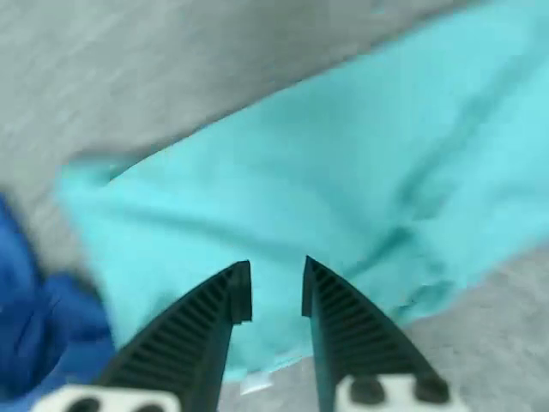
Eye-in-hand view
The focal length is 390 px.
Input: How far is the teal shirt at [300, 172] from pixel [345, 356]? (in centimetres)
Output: 13.4 centimetres
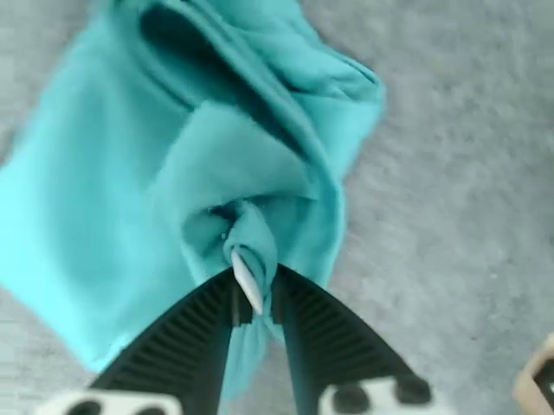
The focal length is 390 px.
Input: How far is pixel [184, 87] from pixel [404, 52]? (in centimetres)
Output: 8.7 centimetres
